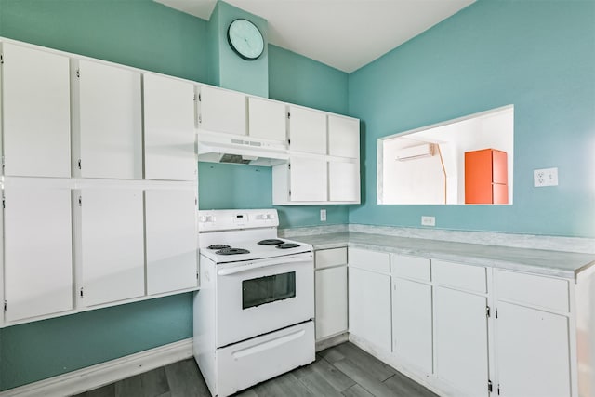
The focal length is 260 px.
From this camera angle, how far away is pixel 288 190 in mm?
2553

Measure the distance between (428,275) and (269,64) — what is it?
99.5 inches

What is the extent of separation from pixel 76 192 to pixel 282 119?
1650 millimetres

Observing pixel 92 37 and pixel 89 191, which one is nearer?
pixel 89 191

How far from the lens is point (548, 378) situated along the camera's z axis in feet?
4.36

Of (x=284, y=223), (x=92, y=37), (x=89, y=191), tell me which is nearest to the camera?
(x=89, y=191)

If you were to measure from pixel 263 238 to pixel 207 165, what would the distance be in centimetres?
86

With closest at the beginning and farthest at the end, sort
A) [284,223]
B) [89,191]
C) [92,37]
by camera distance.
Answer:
1. [89,191]
2. [92,37]
3. [284,223]

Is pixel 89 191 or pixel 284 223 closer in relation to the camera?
pixel 89 191

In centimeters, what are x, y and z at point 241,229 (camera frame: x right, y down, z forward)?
(-52, 28, 244)

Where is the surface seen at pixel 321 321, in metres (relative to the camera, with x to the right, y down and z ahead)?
(0.21, 1.08, 2.32)

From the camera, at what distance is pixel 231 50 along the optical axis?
2.36m

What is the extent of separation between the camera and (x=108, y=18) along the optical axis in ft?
6.75

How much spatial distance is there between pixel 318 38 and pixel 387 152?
4.82 ft

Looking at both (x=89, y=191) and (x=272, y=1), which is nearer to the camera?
(x=89, y=191)

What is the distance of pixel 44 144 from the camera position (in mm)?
1557

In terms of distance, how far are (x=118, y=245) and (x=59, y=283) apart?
1.16ft

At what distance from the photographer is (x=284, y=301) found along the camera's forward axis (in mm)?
2020

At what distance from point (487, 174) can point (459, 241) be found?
1.10 metres

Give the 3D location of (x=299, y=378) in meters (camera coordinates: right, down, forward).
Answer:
(0.02, 1.36, 2.00)

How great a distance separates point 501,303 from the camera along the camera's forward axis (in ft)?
4.91

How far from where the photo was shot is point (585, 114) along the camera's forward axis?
169 cm

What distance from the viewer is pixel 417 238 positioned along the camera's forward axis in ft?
8.53
